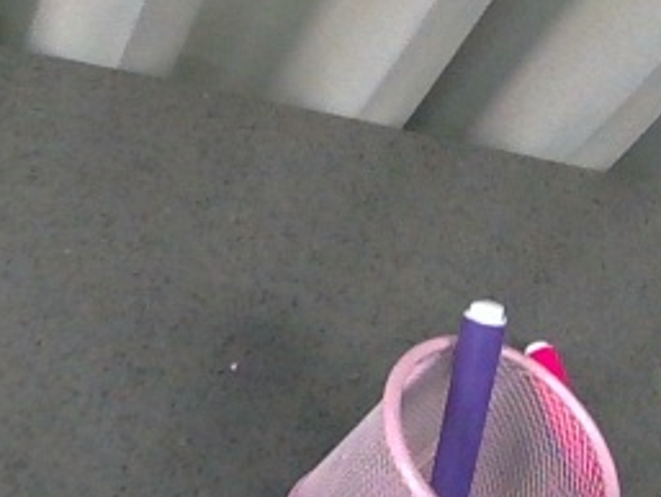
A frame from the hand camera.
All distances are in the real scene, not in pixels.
[INFO] the spot at pixel x=417, y=230 → the spot at pixel x=615, y=52 length: 16.2cm
[INFO] the spot at pixel x=608, y=55 depth from viewpoint: 63.8cm
[INFO] measured distance the spot at pixel x=68, y=328 to the spot at pixel x=608, y=55: 37.2cm
[INFO] the spot at pixel x=11, y=364 or the spot at pixel x=641, y=369 in front: The spot at pixel x=11, y=364
[INFO] measured depth of the spot at pixel x=32, y=75: 53.0cm
[INFO] distance from camera to the spot at pixel x=417, y=230: 59.4cm
[INFO] depth reading for the spot at pixel x=615, y=52: 63.6cm
